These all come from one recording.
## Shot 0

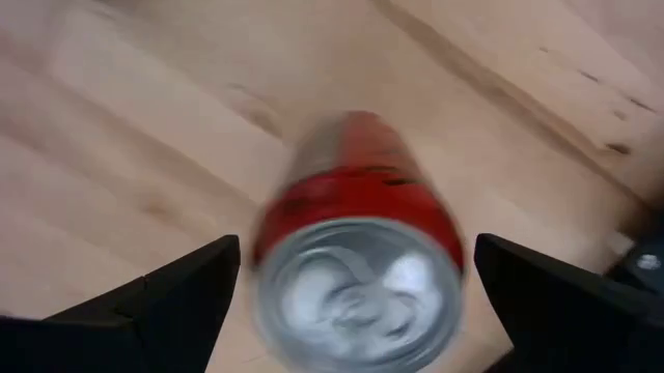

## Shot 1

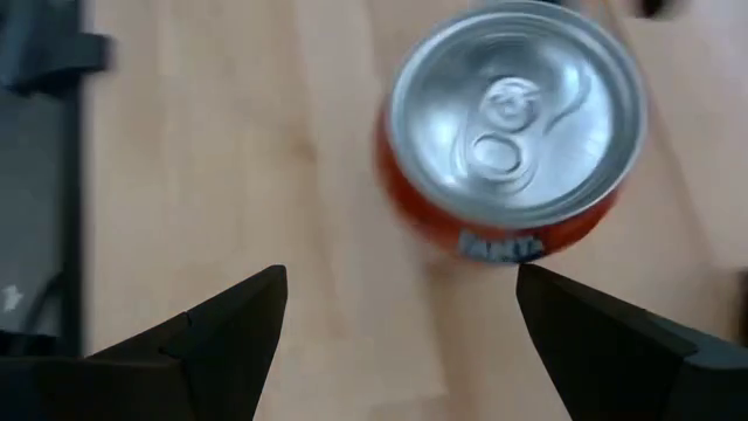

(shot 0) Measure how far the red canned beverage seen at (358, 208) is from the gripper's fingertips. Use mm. About 36 mm
